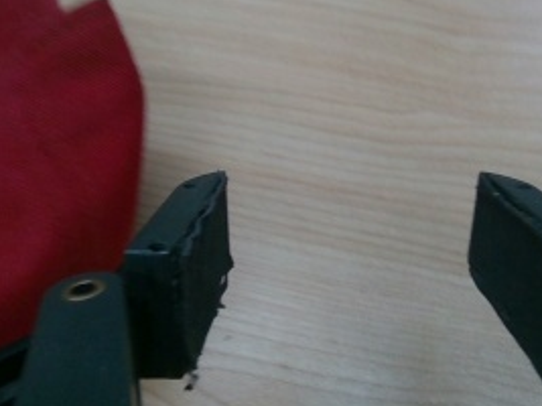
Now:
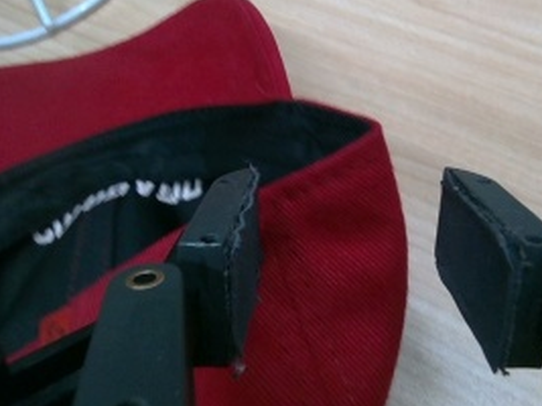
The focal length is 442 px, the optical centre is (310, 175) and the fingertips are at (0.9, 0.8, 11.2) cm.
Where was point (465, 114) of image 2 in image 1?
[248, 47]
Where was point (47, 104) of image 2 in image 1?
out of view
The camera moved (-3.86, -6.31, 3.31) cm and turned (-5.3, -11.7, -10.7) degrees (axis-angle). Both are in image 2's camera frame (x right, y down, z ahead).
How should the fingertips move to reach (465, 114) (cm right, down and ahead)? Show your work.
Match in image 1: (248, 47)
Lens distortion: small
Corrected for the turn = (248, 47) rotated by (5.3, 11.7, 10.7) degrees = (367, 1)
Parallax in y = 1 - 114 = -113 px
Pixels from centre = 1 - 175 = -174 px
Depth = (focal length · move down - pixels from centre · move ahead) / parallax = (442 · (-6.31) - (-174) · 3.31) / (-113) = (-2789.02 - (-575.94)) / (-113) = -2213.08 / (-113) = 19.6 cm
Right of the camera = (x - centre x) · depth / focal length = (465 - 310) · 19.6 / 442 = 6.9 cm
Down from the camera = (y - centre y) · depth / focal length = (114 - 175) · 19.6 / 442 = -2.7 cm
From the fingertips = (right, down, depth) - fingertips = (6.9, -2.7, 19.6) - (0.9, 0.8, 11.2) = (6.0, -3.5, 8.4) cm
Would closing now pinch that exact spot? no
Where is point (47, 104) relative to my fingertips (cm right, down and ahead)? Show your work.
Match in image 1: out of view, so can't triangulate
Depth ≈ 21.0 cm
Right of the camera = (x - centre x) · depth / focal length = (47 - 310) · 21.0 / 442 = -12.5 cm
Down from the camera = (y - centre y) · depth / focal length = (104 - 175) · 21.0 / 442 = -3.4 cm
From the fingertips = (right, down, depth) - fingertips = (-12.5, -3.4, 21.0) - (0.9, 0.8, 11.2) = (-13.4, -4.2, 9.8) cm
Would closing now pinch that exact spot? no
